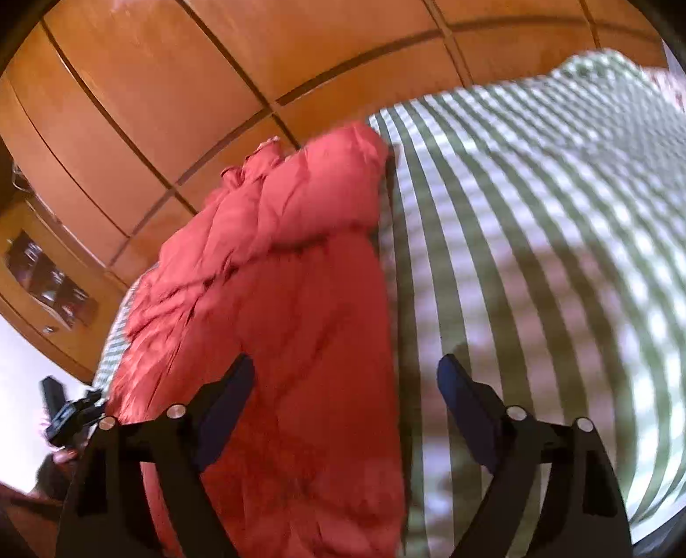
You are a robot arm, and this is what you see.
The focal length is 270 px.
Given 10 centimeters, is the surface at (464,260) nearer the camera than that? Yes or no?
no
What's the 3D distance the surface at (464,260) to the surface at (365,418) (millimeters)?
about 113 millimeters
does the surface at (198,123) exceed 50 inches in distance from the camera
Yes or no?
no
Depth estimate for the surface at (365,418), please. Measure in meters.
about 0.128 meters
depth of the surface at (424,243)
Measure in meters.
about 0.190 meters
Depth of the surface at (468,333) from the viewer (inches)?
about 5.2 inches
